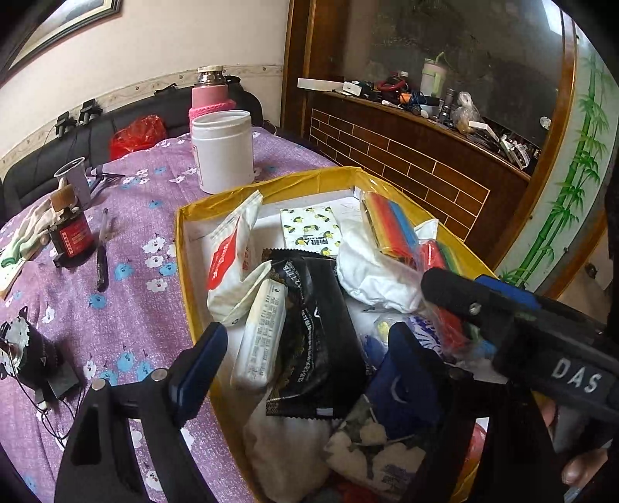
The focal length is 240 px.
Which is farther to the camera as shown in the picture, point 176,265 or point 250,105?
point 250,105

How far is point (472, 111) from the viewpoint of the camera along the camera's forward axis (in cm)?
51.9

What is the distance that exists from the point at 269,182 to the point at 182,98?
4.390 ft

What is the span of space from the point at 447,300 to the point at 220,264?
14.6cm

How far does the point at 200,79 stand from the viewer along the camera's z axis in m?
0.30

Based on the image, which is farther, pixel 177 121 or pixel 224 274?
pixel 177 121

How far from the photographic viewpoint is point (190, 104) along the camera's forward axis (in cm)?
103.7

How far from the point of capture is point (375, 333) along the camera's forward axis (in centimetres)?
15.6

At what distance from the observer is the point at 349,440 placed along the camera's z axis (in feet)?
0.28

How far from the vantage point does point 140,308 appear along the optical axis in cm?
16.7

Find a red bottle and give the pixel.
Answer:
(72, 236)

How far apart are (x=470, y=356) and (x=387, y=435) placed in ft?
0.24

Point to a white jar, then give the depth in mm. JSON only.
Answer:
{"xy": [224, 151], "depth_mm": 265}

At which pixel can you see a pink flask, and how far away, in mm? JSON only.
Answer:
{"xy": [211, 96], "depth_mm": 323}

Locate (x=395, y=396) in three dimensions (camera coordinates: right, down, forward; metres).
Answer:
(0.040, 0.062, 0.090)

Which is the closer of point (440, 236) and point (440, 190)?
point (440, 236)

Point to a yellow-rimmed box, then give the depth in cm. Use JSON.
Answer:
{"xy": [182, 271], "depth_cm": 15.7}

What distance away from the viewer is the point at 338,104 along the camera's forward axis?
90.8 cm

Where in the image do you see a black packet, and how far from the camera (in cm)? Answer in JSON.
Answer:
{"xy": [313, 329], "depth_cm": 13.5}

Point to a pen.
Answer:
(103,255)

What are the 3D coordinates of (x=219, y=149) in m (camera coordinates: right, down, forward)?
(-0.111, -0.139, 0.261)

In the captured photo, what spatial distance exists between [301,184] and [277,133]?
1111 mm

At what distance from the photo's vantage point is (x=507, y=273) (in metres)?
0.67
